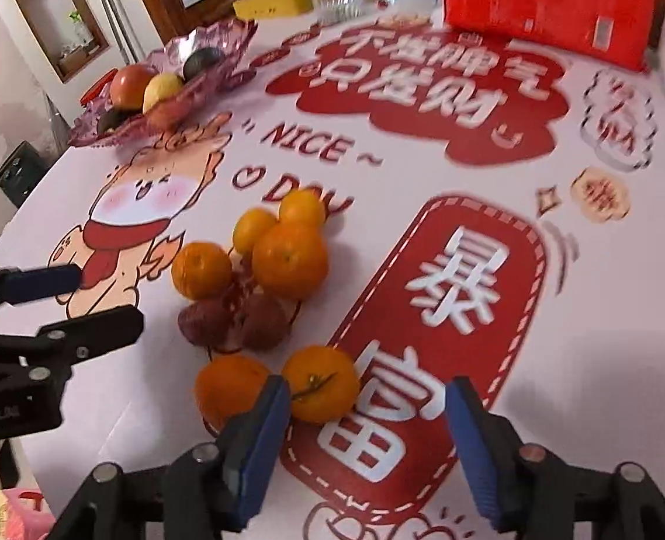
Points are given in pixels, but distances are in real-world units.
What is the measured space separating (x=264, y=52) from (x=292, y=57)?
7.3cm

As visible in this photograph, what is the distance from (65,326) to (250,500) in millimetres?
102

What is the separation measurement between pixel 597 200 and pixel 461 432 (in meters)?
0.225

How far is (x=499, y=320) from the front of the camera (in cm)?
18.4

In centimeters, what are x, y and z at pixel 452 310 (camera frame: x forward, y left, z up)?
(19.4, -6.8, -2.3)

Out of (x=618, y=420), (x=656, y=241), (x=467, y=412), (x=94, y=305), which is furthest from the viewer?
(x=94, y=305)

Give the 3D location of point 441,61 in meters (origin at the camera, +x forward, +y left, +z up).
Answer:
(0.346, -0.118, 0.241)

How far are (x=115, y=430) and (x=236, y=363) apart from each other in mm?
128

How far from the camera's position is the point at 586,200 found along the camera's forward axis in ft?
0.692

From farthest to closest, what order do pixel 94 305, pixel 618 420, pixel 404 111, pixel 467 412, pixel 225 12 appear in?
pixel 225 12 → pixel 404 111 → pixel 94 305 → pixel 618 420 → pixel 467 412

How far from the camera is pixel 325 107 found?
1.083 feet

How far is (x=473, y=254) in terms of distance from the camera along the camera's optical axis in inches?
8.26

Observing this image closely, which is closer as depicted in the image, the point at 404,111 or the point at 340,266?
the point at 340,266

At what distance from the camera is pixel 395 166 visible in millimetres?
264

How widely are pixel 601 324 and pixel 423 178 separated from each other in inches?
6.27

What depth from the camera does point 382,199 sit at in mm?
248

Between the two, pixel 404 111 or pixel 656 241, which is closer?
pixel 656 241

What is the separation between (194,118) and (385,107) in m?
0.233

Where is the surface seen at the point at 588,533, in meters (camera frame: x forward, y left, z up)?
(0.109, -0.127, -0.135)

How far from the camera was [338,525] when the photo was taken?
0.146 metres

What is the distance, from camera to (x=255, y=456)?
0.265ft

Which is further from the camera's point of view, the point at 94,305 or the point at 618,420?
the point at 94,305

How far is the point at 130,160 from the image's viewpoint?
0.379 metres
